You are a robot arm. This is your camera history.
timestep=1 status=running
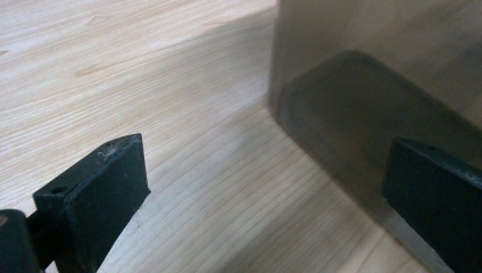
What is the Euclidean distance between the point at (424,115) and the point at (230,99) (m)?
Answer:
0.142 m
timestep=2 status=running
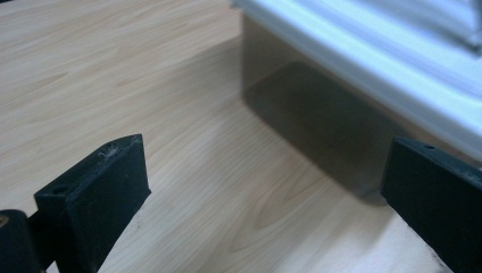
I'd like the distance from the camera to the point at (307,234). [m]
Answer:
0.213 m
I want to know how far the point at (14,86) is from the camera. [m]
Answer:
0.274 m
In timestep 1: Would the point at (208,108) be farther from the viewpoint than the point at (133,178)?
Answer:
Yes
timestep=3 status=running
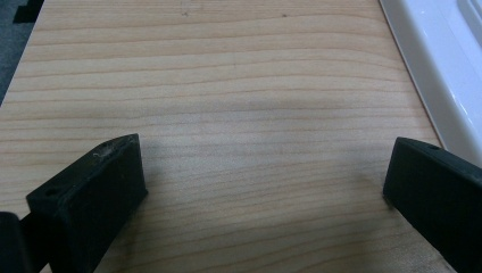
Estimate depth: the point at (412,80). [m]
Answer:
0.118 m
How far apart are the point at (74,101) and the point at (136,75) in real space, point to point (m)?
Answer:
0.030 m
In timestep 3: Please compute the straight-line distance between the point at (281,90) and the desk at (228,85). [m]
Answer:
0.025 m
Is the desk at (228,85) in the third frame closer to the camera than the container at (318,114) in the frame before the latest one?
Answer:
Yes
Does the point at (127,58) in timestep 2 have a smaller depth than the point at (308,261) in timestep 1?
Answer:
No
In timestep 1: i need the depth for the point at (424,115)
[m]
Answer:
0.177 m
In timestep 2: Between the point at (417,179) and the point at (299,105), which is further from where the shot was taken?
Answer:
The point at (299,105)
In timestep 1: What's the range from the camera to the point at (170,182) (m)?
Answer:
0.149 m
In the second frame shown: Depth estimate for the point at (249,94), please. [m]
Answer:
0.302 m
